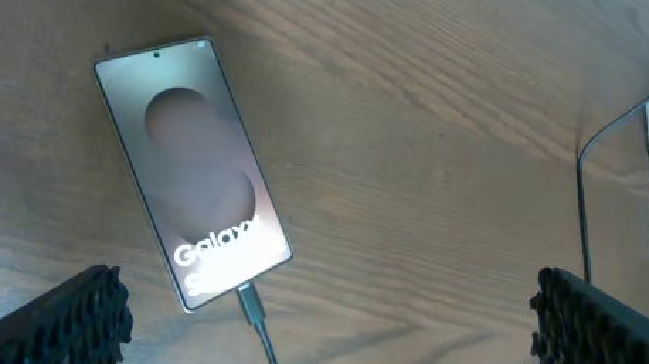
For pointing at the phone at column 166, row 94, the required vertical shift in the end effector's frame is down.
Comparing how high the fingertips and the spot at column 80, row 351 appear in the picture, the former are higher.
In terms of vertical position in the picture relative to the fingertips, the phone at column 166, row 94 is further up.
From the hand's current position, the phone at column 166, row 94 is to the left.
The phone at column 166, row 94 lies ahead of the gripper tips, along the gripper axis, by 19.9 cm.
